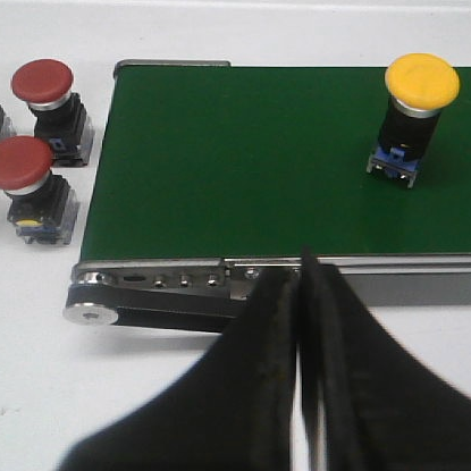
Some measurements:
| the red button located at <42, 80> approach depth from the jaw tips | 27.4 cm |
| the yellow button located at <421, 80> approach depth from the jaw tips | 18.8 cm |
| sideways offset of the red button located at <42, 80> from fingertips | left by 16.3 cm |
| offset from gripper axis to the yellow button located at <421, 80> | right by 6.7 cm, up by 1.7 cm |
